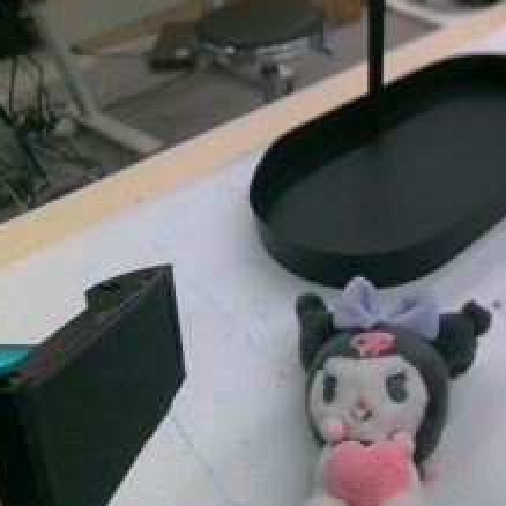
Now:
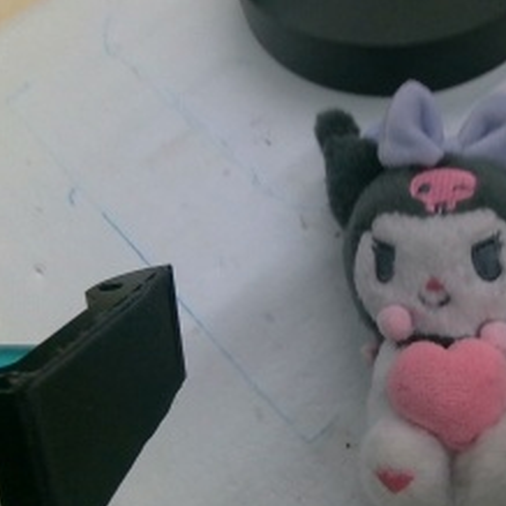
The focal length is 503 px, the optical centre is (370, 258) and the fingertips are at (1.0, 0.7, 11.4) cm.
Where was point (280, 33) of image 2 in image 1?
[280, 243]
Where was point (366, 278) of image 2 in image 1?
[316, 400]
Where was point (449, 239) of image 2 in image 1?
[371, 372]
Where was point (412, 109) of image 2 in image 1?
[358, 292]
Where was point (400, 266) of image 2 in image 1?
[339, 390]
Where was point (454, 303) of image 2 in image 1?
[373, 417]
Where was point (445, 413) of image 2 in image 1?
[357, 484]
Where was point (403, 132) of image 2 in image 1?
[350, 307]
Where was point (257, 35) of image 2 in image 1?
[265, 244]
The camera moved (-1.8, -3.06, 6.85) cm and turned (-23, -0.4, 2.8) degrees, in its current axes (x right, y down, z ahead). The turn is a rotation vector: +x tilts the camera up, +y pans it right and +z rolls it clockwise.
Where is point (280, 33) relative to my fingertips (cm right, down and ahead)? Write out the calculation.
Match in image 1: (280, 243)
Lens distortion: small
Without the rotation = (280, 243) rotated by (23, 0.4, -2.8) degrees = (269, 32)
Parallax in x = 269 - 280 = -11 px
Pixels from centre = 269 - 370 = -101 px
Depth = (focal length · move right - pixels from centre · move ahead) / parallax = (503 · (-1.8) - (-101) · 6.85) / (-11) = (-905.4 - (-691.85)) / (-11) = -213.55 / (-11) = 19.4 cm
Right of the camera = (x - centre x) · depth / focal length = (280 - 370) · 19.4 / 503 = -3.5 cm
Down from the camera = (y - centre y) · depth / focal length = (33 - 258) · 19.4 / 503 = -8.7 cm
From the fingertips = (right, down, depth) - fingertips = (-3.5, -8.7, 19.4) - (1.0, 0.7, 11.4) = (-4.5, -9.4, 8.0) cm
Is that point where the fingertips would close? no
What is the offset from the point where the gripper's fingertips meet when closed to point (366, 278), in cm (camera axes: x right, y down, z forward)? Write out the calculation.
Match in image 1: (316, 400)
Lens distortion: small
Without the rotation = (316, 400) rotated by (23, 0.4, -2.8) degrees = (323, 196)
Parallax in y = 196 - 278 = -82 px
Pixels from centre = 196 - 258 = -62 px
Depth = (focal length · move down - pixels from centre · move ahead) / parallax = (503 · (-3.06) - (-62) · 6.85) / (-82) = (-1539.18 - (-424.7)) / (-82) = -1114.48 / (-82) = 13.6 cm
Right of the camera = (x - centre x) · depth / focal length = (366 - 370) · 13.6 / 503 = -0.1 cm
Down from the camera = (y - centre y) · depth / focal length = (278 - 258) · 13.6 / 503 = 0.5 cm
From the fingertips = (right, down, depth) - fingertips = (-0.1, 0.5, 13.6) - (1.0, 0.7, 11.4) = (-1.1, -0.2, 2.2) cm
Is that point where the fingertips would close? no
